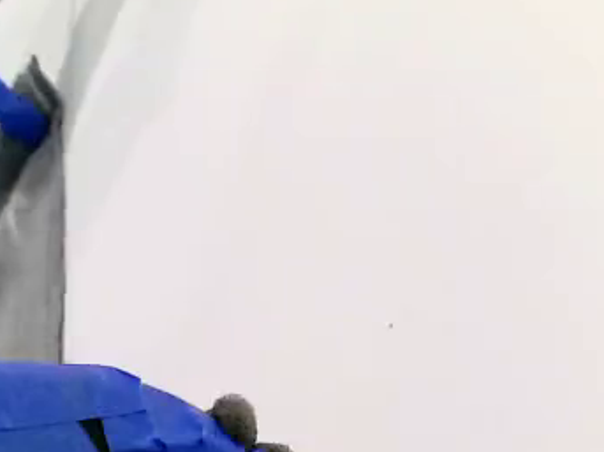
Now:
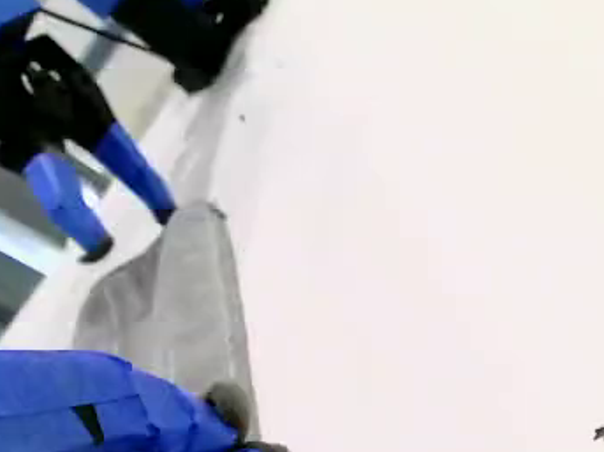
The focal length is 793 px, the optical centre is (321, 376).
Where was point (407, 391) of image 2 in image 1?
[459, 138]
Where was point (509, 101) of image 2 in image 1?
out of view
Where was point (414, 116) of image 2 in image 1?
out of view
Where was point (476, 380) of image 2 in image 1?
[549, 130]
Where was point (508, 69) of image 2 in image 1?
out of view
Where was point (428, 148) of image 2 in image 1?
out of view
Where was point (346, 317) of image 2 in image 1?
[389, 38]
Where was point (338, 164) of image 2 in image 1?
out of view
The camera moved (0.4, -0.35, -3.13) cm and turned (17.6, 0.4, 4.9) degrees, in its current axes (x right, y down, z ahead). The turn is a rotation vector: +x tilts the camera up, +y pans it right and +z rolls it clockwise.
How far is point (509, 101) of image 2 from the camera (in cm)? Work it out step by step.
In image 1: out of view, so can't triangulate
Depth ≈ 26.6 cm
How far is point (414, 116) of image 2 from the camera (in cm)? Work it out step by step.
In image 1: out of view, so can't triangulate
Depth ≈ 31.5 cm
